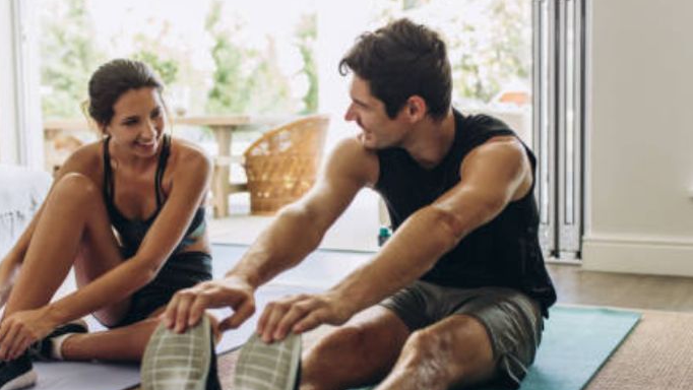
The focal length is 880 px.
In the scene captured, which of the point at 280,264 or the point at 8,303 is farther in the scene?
the point at 8,303

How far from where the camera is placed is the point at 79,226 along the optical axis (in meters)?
2.02

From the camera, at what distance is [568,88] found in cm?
369

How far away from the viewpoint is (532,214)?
1.86 metres

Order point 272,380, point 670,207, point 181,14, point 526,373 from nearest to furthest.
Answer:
1. point 272,380
2. point 526,373
3. point 670,207
4. point 181,14

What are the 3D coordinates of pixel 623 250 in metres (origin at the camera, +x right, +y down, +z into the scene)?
(1.11, 0.22, 3.51)

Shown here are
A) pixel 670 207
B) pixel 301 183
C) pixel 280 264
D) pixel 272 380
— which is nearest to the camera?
pixel 272 380

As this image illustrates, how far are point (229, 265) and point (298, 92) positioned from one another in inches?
166

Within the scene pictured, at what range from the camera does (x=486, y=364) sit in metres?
1.71

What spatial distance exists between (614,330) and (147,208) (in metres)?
1.29

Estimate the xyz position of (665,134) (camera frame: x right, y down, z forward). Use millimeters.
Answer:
(1236, -234, 3413)

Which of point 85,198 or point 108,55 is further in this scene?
point 108,55

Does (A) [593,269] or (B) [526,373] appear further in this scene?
(A) [593,269]

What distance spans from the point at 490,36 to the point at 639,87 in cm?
264

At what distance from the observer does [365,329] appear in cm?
175

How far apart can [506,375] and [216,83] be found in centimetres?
649

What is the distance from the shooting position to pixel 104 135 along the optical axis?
2177mm

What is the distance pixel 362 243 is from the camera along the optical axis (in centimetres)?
458

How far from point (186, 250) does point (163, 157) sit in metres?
0.26

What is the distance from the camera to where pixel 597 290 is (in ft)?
10.1

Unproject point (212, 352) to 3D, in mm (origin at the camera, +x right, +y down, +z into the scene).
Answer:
(-187, 221, 1229)

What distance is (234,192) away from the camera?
625 cm

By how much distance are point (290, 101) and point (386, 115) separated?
622 cm
